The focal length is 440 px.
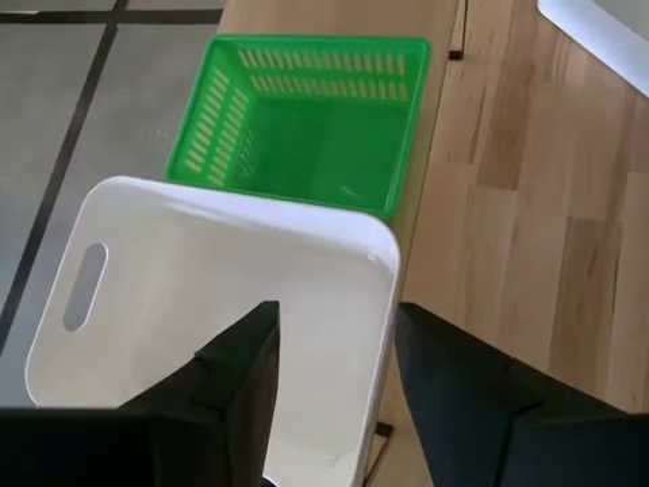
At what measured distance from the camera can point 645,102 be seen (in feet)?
1.392

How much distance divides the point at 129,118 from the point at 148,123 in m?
0.108

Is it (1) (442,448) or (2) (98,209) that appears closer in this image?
(1) (442,448)

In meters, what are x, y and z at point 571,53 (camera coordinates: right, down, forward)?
(0.252, -0.194, 0.457)

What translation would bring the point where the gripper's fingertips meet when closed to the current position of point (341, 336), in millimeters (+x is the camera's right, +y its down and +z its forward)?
(5, 40, 177)

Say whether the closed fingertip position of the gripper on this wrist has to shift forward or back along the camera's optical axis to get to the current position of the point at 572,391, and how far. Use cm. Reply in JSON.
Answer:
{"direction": "back", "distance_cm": 4.4}

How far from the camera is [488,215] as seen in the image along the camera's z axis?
432 mm

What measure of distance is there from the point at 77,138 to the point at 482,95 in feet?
6.099

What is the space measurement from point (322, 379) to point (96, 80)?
6.829 ft

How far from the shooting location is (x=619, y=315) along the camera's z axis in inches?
14.96

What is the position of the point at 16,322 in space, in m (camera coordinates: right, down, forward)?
(-1.196, 0.308, 1.635)

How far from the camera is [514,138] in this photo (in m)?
0.447

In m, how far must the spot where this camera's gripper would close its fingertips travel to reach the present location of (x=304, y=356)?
0.188

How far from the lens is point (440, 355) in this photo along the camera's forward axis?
3.14 inches

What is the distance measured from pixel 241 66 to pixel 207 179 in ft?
0.292

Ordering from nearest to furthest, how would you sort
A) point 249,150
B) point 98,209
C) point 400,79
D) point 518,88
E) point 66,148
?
point 98,209
point 400,79
point 249,150
point 518,88
point 66,148

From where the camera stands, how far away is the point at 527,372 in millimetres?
71

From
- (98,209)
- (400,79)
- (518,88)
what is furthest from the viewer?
(518,88)

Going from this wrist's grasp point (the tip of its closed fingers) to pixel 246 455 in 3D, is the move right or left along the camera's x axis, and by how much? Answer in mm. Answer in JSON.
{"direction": "left", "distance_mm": 18}

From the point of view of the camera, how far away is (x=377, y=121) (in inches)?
12.85

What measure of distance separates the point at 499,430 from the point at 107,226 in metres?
0.278

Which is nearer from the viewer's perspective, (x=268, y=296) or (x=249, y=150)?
(x=268, y=296)

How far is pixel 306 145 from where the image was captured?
0.337 m

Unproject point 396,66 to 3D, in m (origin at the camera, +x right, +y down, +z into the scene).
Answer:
(0.047, -0.117, 0.292)

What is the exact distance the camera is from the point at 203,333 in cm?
31.1

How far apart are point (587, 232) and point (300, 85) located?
11.34 inches

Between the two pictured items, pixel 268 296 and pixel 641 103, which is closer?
pixel 268 296
